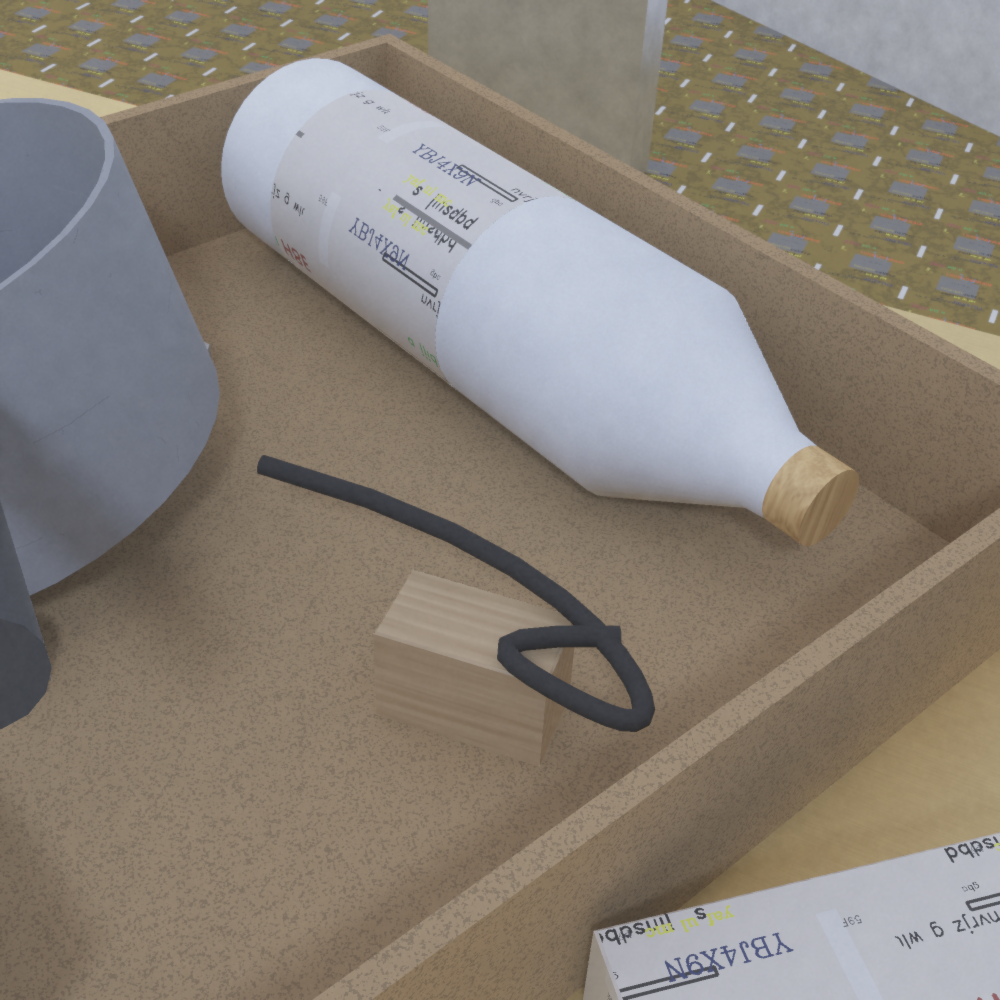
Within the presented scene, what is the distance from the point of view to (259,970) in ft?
1.16

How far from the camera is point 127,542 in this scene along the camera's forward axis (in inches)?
18.69

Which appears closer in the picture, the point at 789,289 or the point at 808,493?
the point at 808,493

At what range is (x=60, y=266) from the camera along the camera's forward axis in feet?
1.24

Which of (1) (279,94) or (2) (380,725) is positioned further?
(1) (279,94)

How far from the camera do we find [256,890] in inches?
14.62

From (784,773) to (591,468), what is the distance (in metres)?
0.14

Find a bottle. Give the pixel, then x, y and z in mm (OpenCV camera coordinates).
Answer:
[525, 301], at (9, -71, 466)

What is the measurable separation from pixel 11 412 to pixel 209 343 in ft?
0.64

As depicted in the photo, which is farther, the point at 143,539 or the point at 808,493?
the point at 143,539

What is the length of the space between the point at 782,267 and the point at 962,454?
0.318 feet

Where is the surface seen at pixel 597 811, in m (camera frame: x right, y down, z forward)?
(0.023, 0.074, 0.309)

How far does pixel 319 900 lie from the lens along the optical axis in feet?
1.21

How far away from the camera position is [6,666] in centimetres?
22.1

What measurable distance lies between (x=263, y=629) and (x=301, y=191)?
0.20m

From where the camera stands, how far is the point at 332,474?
50.7 cm

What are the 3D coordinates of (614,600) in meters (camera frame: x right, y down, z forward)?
(0.040, 0.035, 0.461)

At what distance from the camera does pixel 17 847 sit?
1.244 feet
